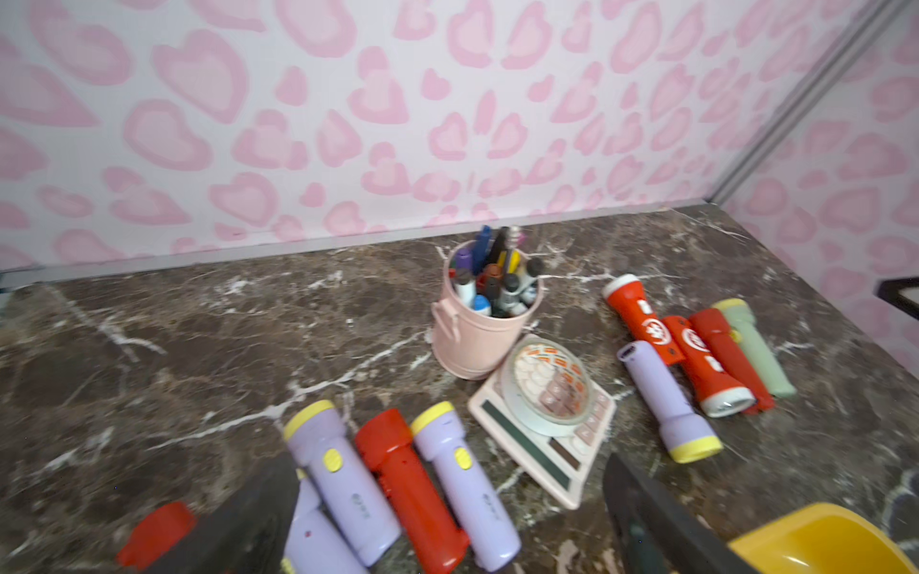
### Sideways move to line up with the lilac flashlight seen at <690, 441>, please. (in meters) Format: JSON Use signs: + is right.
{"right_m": 0.237}

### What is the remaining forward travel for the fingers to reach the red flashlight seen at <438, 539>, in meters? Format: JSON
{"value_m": 0.076}

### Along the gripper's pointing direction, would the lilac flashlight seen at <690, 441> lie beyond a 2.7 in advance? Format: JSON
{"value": true}

